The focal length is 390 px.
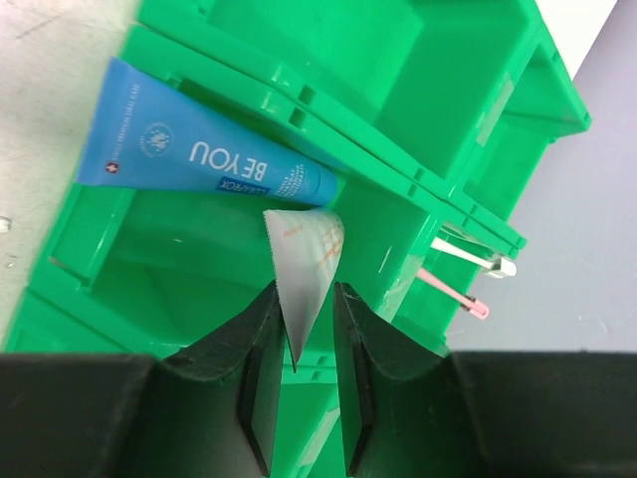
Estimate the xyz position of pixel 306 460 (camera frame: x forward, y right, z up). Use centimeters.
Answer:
(26.2, -0.7, -15.0)

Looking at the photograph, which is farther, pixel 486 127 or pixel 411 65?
pixel 411 65

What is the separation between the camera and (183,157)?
0.526 ft

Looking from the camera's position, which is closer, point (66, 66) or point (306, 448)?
point (66, 66)

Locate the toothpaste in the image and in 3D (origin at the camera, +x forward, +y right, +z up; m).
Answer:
[200, 153], at (0.165, -0.049, 0.035)

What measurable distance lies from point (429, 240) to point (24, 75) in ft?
0.724

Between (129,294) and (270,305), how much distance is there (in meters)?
0.103

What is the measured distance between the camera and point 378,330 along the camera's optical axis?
9.3 centimetres

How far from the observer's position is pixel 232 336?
88mm

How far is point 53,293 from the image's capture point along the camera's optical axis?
162 millimetres

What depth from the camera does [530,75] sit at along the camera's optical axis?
0.276m

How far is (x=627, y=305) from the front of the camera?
393 mm

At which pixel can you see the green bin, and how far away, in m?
(328,60), 0.240 m

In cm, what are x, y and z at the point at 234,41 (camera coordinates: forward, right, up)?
(14.4, -3.0, 7.3)

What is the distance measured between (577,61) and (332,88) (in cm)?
33.7

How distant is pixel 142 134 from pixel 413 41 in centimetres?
21.0

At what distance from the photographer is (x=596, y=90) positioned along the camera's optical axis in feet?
1.496

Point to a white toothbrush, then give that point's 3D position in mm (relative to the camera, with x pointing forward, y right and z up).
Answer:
(460, 251), at (350, 129, -12)

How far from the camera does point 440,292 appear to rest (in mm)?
390

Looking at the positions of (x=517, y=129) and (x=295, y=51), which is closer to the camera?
(x=295, y=51)
